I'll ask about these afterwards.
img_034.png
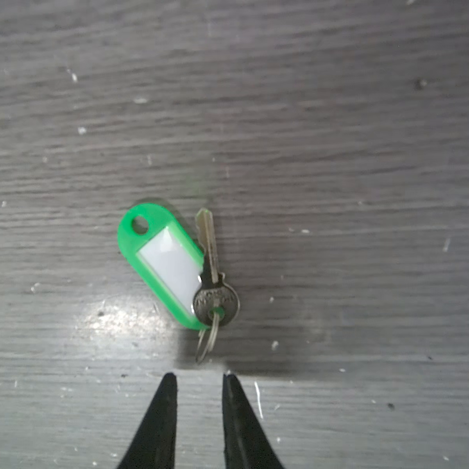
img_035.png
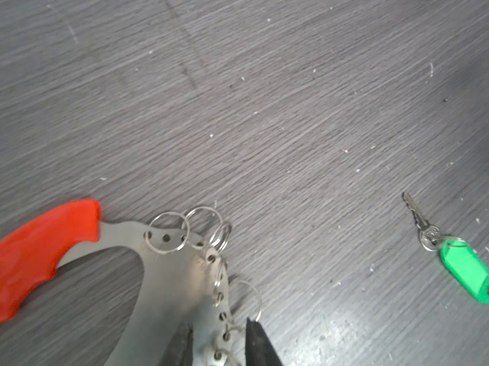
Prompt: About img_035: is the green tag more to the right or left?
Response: Right

